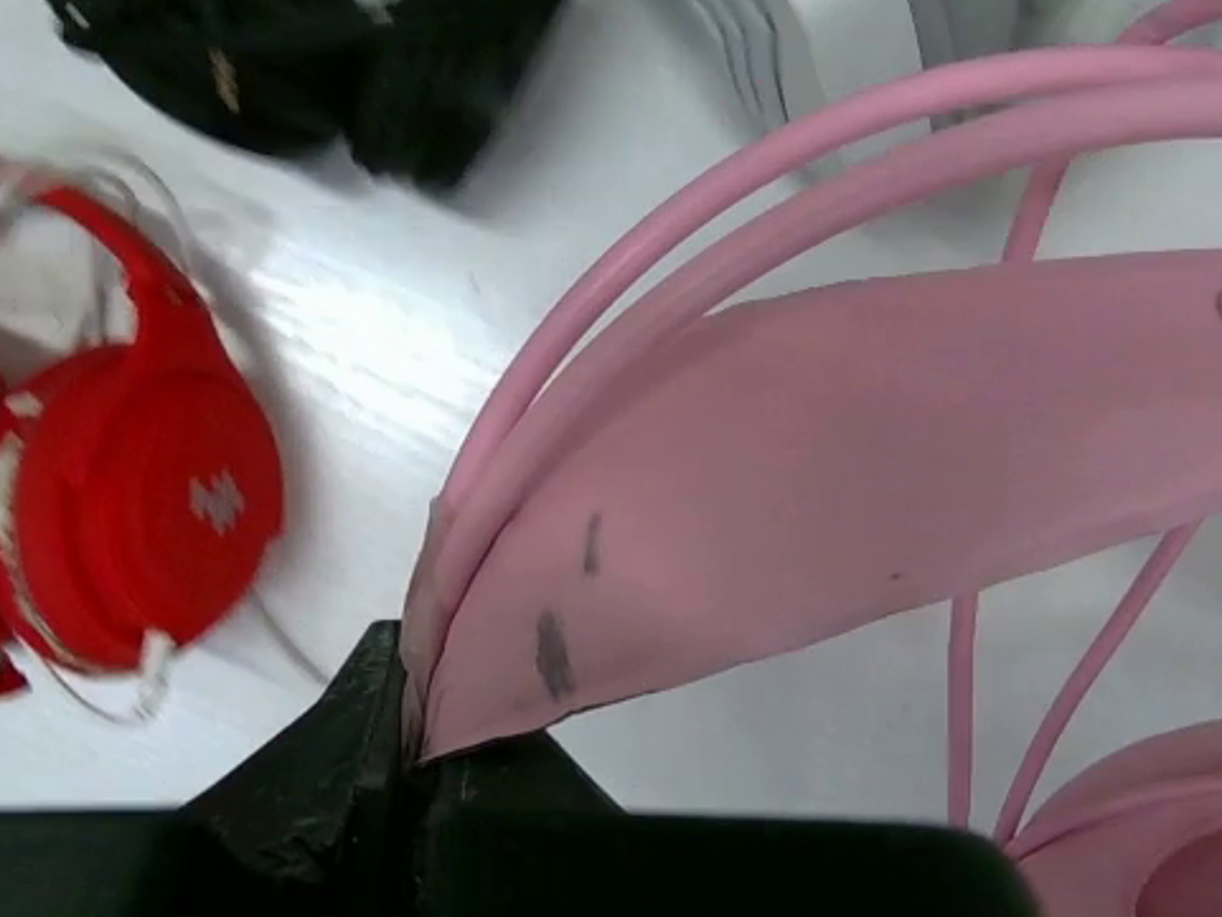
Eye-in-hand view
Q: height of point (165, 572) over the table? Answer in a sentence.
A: It's 63 millimeters up.
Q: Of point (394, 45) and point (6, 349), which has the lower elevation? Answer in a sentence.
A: It's point (6, 349).
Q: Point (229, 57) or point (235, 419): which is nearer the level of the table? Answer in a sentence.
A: It's point (235, 419).
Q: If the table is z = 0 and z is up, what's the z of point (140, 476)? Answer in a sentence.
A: Its height is 66 millimeters.
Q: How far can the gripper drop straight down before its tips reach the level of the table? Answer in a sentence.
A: I'd estimate 159 millimeters.
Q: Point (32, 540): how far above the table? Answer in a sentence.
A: It's 74 millimeters up.
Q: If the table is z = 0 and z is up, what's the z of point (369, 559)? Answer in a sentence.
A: Its height is 0 millimeters.
